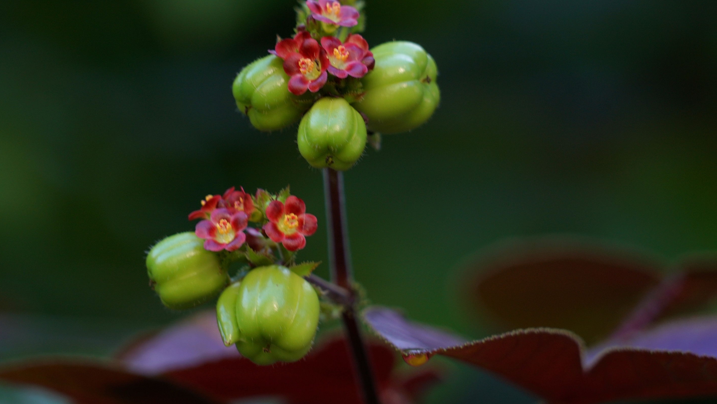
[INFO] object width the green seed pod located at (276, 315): 1 cm
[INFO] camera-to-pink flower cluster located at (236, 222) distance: 12 cm
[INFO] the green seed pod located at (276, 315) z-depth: 11 cm
